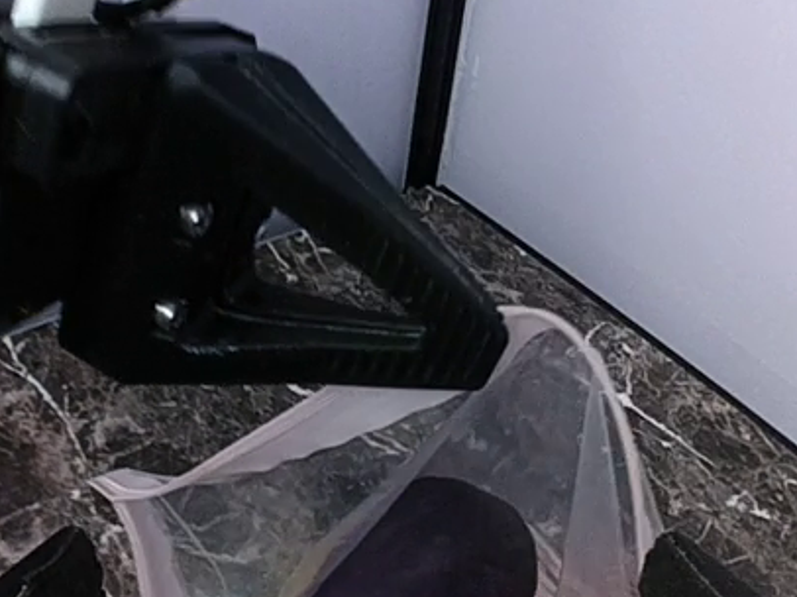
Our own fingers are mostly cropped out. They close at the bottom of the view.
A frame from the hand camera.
Question: What move in the plane normal to the approach direction makes the tool tip face the bagged eggplant seen at 419,578 head-on?
Answer: Right: 1.5 centimetres, down: 9.6 centimetres.

Question: how much further forward from fingertips to the bagged eggplant seen at 419,578
Answer: Roughly 6.7 centimetres.

